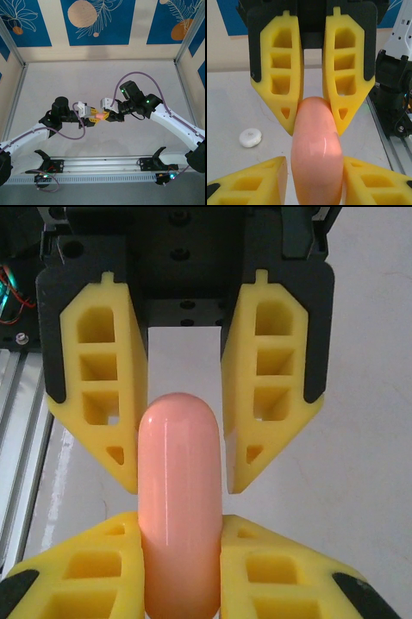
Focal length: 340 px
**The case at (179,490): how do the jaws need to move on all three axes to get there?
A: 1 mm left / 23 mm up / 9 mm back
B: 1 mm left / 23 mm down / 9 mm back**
A

